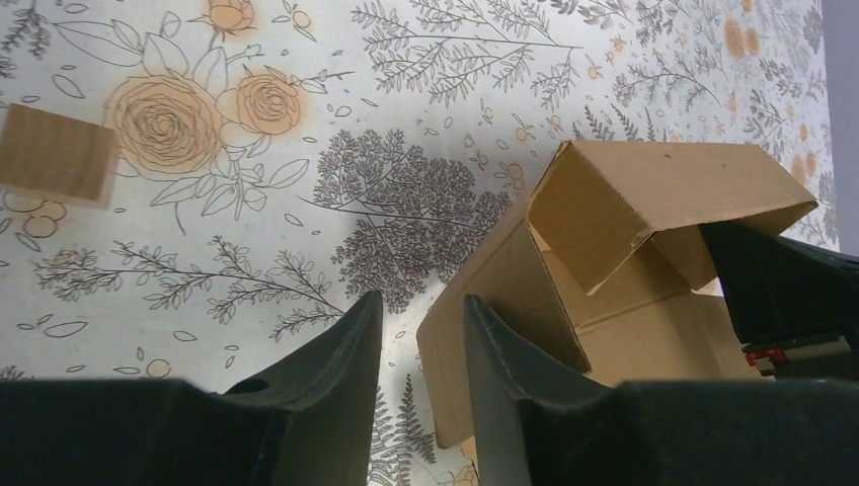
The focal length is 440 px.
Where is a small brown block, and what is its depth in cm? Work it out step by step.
Pixel: (58, 149)
Edge pixels: (46, 198), (66, 117)
Size in the image = sqrt((66 - 46)**2 + (198 - 117)**2) = 83 px
True size ~ 2.5 cm
Depth = focal length * true size / size in the image = 440 * 2.5 / 83 = 13.3 cm
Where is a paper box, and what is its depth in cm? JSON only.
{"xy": [589, 263], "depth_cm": 16.7}
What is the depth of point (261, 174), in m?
0.184
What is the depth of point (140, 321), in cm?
15.9
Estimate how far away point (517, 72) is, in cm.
26.5
